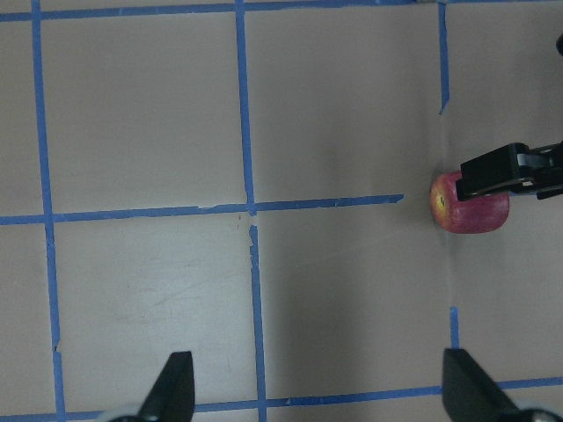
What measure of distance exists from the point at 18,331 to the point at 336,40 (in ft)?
1.69

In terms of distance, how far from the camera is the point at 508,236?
1.640ft

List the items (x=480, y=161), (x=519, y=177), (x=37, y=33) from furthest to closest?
(x=37, y=33) → (x=480, y=161) → (x=519, y=177)

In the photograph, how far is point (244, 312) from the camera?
49.1 cm

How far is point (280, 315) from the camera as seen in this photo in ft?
1.61

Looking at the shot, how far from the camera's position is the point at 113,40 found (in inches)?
18.83

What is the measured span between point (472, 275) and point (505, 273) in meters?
0.04

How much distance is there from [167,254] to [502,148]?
1.200 ft

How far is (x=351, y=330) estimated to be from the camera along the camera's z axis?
495mm

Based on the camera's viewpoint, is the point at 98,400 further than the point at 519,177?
Yes

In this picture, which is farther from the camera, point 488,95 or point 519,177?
point 488,95

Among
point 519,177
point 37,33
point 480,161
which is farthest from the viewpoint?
point 37,33

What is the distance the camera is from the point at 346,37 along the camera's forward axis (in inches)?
19.21

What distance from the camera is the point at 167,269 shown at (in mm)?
486

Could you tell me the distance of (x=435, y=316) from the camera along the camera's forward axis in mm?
499

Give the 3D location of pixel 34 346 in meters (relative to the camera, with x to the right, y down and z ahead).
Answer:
(-0.296, 0.160, 0.483)

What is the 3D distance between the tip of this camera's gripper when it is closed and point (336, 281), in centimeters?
33.8

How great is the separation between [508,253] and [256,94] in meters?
0.36

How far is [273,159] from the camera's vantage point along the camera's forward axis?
0.49 metres

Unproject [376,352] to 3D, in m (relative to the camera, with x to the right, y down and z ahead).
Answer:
(0.112, 0.171, 0.497)

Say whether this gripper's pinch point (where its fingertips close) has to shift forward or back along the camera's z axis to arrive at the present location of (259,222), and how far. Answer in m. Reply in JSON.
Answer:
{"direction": "forward", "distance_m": 0.329}

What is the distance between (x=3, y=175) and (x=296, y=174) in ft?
1.13

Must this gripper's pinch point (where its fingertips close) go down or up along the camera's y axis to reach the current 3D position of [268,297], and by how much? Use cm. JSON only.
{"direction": "down", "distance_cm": 4.5}

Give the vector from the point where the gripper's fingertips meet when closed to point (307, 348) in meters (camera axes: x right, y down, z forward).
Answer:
(0.016, 0.107, 0.334)

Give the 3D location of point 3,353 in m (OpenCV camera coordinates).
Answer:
(-0.333, 0.168, 0.482)

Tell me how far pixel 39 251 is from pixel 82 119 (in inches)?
6.49
